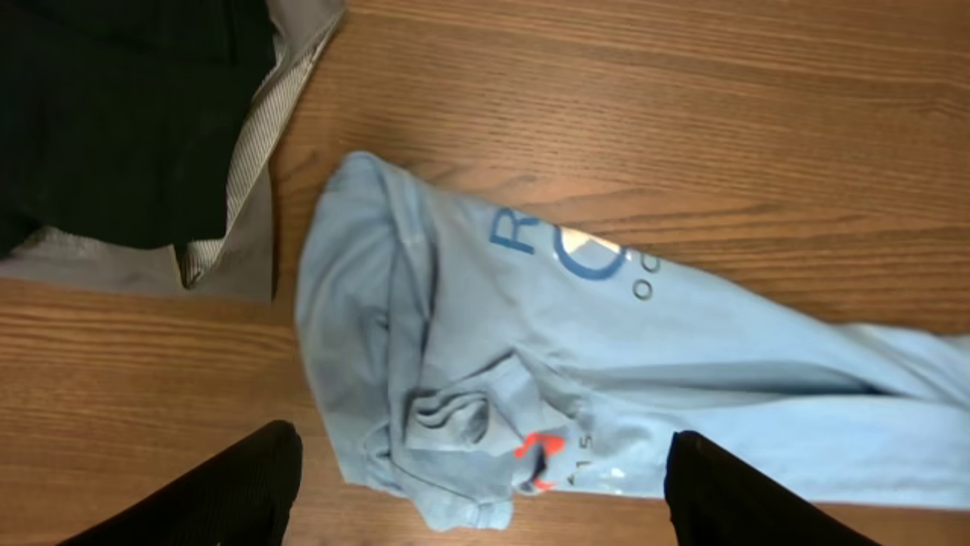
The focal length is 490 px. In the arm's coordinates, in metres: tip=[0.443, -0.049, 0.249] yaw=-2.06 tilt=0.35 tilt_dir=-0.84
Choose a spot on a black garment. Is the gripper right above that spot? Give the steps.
Black garment: at (132, 76)
Going straight down, the gripper lands at: (440, 276)
Offset right in the picture: about -0.131 m
Offset up in the picture: about 0.099 m
Picture right, in the arm's axes = (cos(yaw), sin(yaw)) = (cos(-2.06), sin(-2.06)) = (-0.470, -0.883)
Picture up, in the arm's axes = (-sin(yaw), cos(yaw)) = (0.883, -0.470)
Move = offset right * picture right + offset up * picture up = -0.131 * (-0.470, -0.883) + 0.099 * (0.883, -0.470) = (0.149, 0.069) m
Target = tip + move = (0.443, -0.049) + (0.149, 0.069) = (0.592, 0.020) m
Distance to move = sqrt(0.149^2 + 0.069^2) = 0.164 m
Lined up (within 0.02 m)? 0.164 >= 0.02, so no
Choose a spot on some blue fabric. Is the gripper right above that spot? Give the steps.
Blue fabric: at (520, 348)
Going straight down, the gripper lands at: (440, 276)
Offset right in the picture: about 0.057 m
Offset up in the picture: about -0.054 m
Picture right, in the arm's axes = (cos(yaw), sin(yaw)) = (cos(-2.06), sin(-2.06)) = (-0.470, -0.883)
Picture up, in the arm's axes = (-sin(yaw), cos(yaw)) = (0.883, -0.470)
Move = offset right * picture right + offset up * picture up = 0.057 * (-0.470, -0.883) + (-0.054) * (0.883, -0.470) = (-0.074, -0.025) m
Target = tip + move = (0.443, -0.049) + (-0.074, -0.025) = (0.369, -0.074) m
Distance to move = sqrt((-0.074)^2 + (-0.025)^2) = 0.078 m
Lined up (within 0.02 m)? 0.078 >= 0.02, so no
